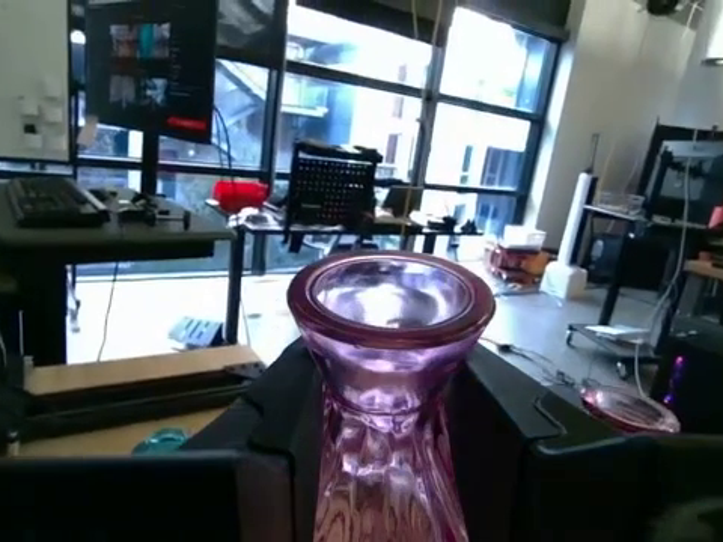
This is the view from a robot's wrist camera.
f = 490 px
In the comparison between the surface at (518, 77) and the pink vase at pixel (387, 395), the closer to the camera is the pink vase at pixel (387, 395).
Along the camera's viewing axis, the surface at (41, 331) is 0.87 m out.
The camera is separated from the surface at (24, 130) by 2.51 m.
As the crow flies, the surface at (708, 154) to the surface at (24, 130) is 3.83 m.
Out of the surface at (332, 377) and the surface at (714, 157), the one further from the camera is the surface at (714, 157).
